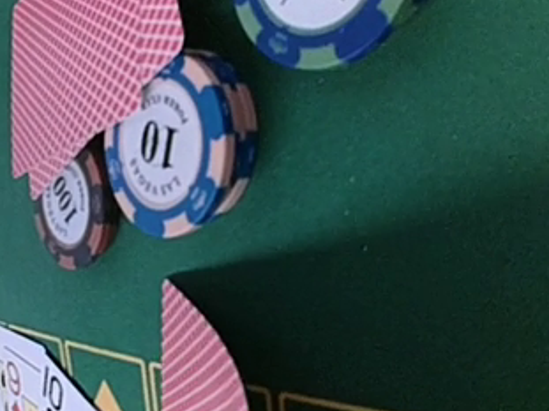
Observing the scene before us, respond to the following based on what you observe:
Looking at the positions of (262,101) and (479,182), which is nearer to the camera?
(479,182)

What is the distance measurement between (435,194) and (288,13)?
0.134 feet

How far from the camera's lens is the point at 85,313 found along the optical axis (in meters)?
0.173

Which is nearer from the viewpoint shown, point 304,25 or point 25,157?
point 304,25

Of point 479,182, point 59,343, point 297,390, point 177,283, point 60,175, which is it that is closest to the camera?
point 479,182

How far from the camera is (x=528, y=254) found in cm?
8.9

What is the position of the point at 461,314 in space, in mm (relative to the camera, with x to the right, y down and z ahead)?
(32, 18, 97)

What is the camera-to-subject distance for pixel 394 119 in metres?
0.103

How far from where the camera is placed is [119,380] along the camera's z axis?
0.164 metres

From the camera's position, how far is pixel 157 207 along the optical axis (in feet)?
0.414

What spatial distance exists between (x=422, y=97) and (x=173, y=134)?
0.051 meters

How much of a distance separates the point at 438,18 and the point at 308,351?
0.225ft

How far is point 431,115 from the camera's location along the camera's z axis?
3.88 inches

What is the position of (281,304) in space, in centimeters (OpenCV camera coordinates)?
(0.2, 2.0, 12.3)

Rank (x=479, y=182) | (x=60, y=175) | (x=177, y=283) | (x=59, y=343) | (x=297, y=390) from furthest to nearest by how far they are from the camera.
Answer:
(x=59, y=343) → (x=60, y=175) → (x=177, y=283) → (x=297, y=390) → (x=479, y=182)

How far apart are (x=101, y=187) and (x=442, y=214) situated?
3.57 inches

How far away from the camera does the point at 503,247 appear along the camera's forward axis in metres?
0.092

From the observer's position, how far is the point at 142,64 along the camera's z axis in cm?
12.4

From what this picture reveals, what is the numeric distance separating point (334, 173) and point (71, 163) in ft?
0.270

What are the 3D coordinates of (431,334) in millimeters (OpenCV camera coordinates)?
(28, 22, 101)

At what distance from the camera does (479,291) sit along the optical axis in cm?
9.5

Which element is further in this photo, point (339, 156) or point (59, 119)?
point (59, 119)

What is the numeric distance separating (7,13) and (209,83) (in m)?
0.127
